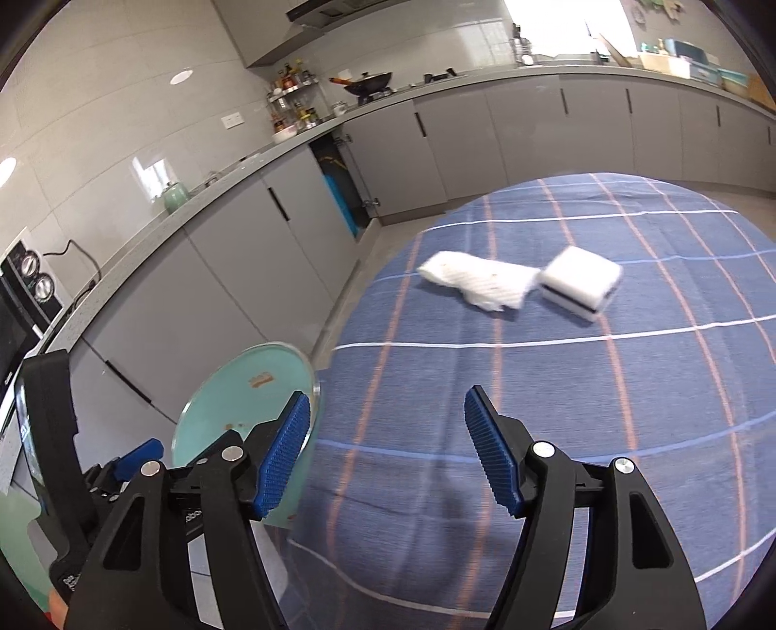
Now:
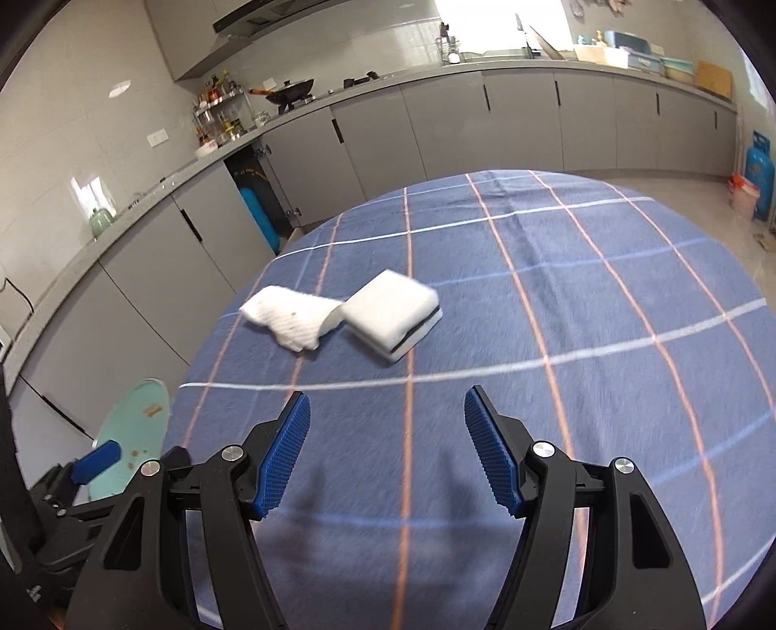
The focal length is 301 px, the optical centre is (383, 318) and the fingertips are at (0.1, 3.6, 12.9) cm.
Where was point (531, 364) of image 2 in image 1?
[687, 330]
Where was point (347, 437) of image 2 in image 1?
[568, 386]
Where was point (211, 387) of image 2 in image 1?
[393, 346]
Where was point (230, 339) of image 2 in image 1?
[403, 300]
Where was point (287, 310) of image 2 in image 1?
[484, 272]
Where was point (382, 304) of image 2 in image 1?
[581, 272]
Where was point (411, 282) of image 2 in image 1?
[599, 257]
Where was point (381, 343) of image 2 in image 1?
[588, 305]
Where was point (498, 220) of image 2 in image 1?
[632, 217]
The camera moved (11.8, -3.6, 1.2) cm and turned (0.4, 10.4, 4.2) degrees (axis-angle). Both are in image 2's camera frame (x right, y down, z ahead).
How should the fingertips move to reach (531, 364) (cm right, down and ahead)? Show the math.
In image 1: (687, 330)
Lens distortion: too large to triangulate
Depth by eye ≈ 17.3 cm
Right of the camera ≈ 9.4 cm
Down from the camera ≈ 2.9 cm
From the fingertips = (right, down, depth) - fingertips = (9.4, 2.9, 17.3) - (0.1, 3.6, 12.9) = (9.3, -0.7, 4.4) cm
Is that point where the fingertips would close? no
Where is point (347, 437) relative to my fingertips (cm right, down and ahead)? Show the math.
In image 1: (568, 386)
Lens distortion: too large to triangulate
Depth by eye ≈ 17.7 cm
Right of the camera ≈ -2.3 cm
Down from the camera ≈ 7.5 cm
From the fingertips = (right, down, depth) - fingertips = (-2.3, 7.5, 17.7) - (0.1, 3.6, 12.9) = (-2.4, 3.9, 4.8) cm
Is that point where the fingertips would close? no
